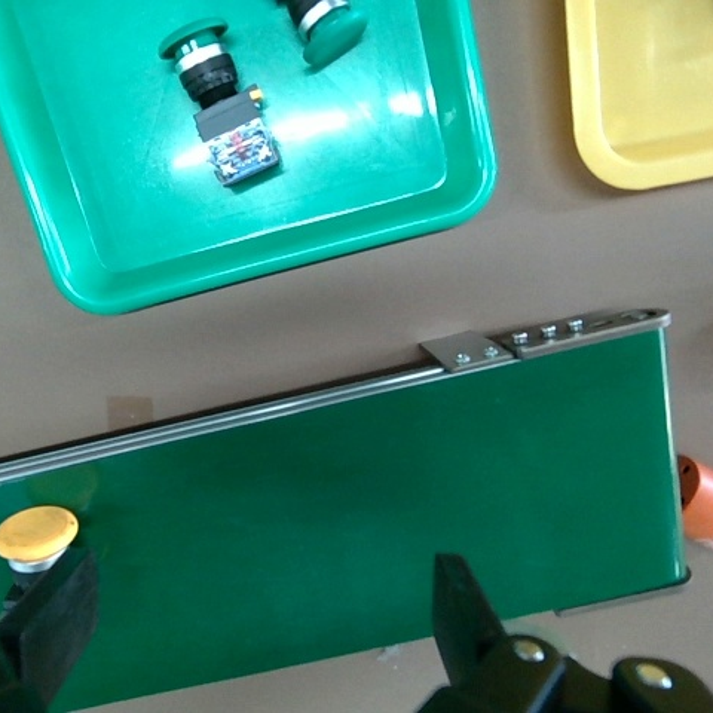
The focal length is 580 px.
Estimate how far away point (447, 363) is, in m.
0.300
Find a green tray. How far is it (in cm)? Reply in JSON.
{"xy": [382, 132], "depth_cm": 32.6}
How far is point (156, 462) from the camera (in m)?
0.297
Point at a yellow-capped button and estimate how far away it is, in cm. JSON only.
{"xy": [31, 535], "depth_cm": 28.4}
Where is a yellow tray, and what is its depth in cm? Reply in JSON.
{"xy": [676, 100], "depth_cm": 32.1}
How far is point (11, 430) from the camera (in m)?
0.369
